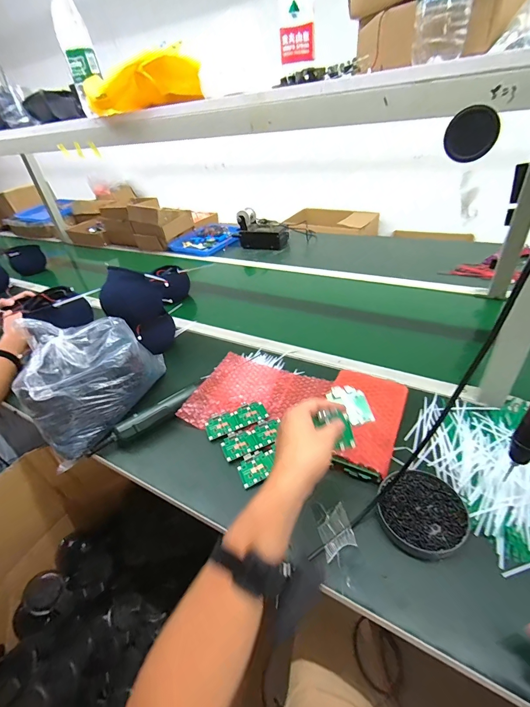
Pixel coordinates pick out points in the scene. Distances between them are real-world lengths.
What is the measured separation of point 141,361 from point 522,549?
67.1 cm

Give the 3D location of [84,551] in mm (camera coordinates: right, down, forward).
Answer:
(-492, 538, 893)

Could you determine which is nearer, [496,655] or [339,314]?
[496,655]

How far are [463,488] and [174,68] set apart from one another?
843 mm

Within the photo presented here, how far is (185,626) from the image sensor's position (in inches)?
12.05

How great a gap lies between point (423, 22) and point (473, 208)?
235.6 cm

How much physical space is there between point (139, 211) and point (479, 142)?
1.39 metres

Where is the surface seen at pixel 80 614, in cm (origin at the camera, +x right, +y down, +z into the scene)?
(-45.3, 64.2, 80.5)

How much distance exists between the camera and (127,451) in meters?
0.61

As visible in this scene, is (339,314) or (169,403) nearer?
(169,403)

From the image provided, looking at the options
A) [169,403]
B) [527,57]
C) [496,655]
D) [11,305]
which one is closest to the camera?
[496,655]

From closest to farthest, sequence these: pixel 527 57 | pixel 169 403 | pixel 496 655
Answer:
pixel 496 655
pixel 527 57
pixel 169 403

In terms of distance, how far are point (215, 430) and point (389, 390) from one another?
33.7cm

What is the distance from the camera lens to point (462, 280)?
1043 millimetres

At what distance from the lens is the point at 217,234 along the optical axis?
1.57m

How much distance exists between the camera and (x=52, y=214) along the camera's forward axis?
174.7cm

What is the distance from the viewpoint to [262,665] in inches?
13.02

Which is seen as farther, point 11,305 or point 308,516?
point 11,305

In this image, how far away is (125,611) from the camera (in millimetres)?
830

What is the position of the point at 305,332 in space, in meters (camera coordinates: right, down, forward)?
(0.136, -0.069, 1.093)

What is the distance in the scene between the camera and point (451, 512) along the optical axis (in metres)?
0.45

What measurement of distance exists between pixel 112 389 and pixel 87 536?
0.55 meters

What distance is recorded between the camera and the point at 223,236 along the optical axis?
155.0 cm
